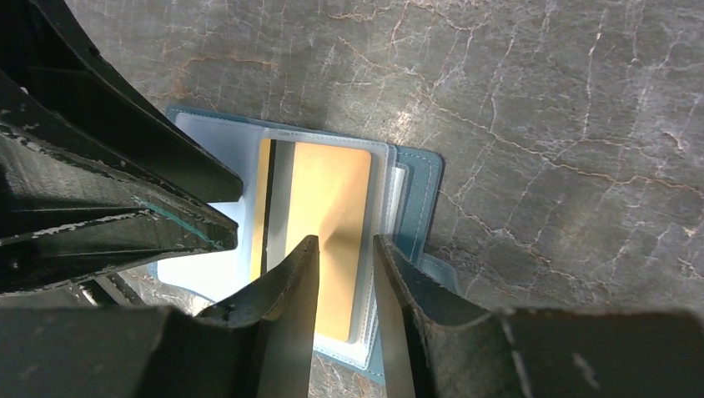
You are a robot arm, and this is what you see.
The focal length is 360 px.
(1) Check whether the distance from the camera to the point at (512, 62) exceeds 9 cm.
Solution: yep
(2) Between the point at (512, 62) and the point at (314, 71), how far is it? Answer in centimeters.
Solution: 8.4 cm
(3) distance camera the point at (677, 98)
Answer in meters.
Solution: 0.112 m
